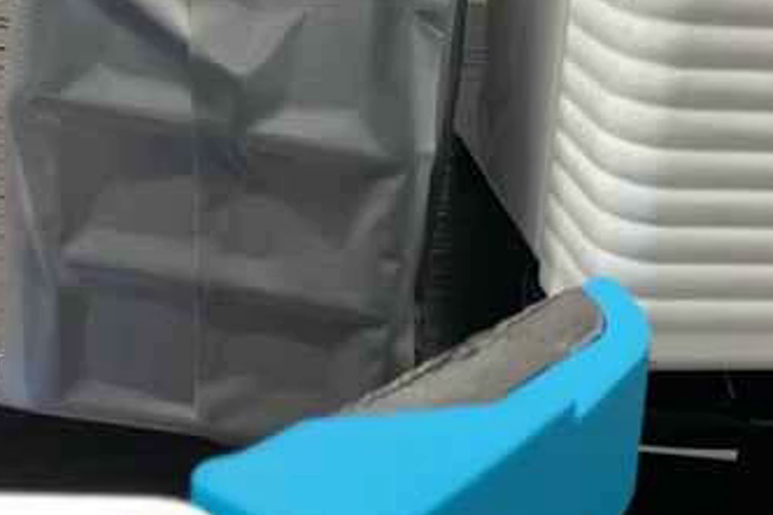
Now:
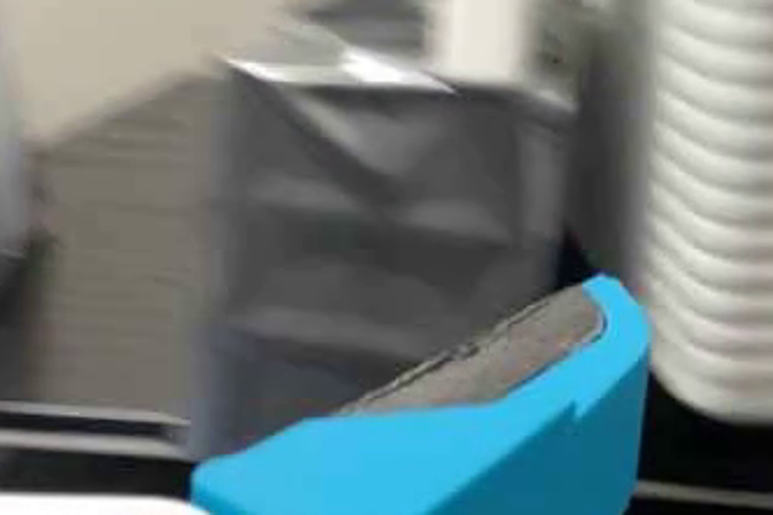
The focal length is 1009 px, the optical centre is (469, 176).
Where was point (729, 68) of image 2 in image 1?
out of view
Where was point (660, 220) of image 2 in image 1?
[562, 138]
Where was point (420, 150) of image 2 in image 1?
[279, 43]
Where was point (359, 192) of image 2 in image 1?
[205, 94]
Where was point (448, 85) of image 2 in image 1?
out of view
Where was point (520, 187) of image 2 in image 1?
[399, 94]
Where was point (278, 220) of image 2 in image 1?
[106, 125]
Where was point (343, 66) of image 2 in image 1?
out of view
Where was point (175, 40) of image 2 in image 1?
out of view
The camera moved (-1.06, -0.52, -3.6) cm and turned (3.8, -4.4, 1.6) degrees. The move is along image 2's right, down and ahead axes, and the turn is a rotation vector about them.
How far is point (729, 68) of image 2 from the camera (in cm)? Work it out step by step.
Match in image 1: out of view, so can't triangulate
Estimated depth ~ 20.9 cm
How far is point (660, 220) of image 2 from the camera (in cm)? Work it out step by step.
Match in image 1: (562, 138)
Lens distortion: small
Without the rotation = (562, 138) rotated by (-3.8, 4.4, -1.6) degrees = (641, 201)
Parallax in x = 641 - 660 = -19 px
Pixels from centre = 641 - 469 = 172 px
Depth = (focal length * move right - pixels from centre * move ahead) / parallax = (1009 * (-1.06) - 172 * (-3.6)) / (-19) = (-1069.54 - (-619.2)) / (-19) = -450.34 / (-19) = 23.7 cm
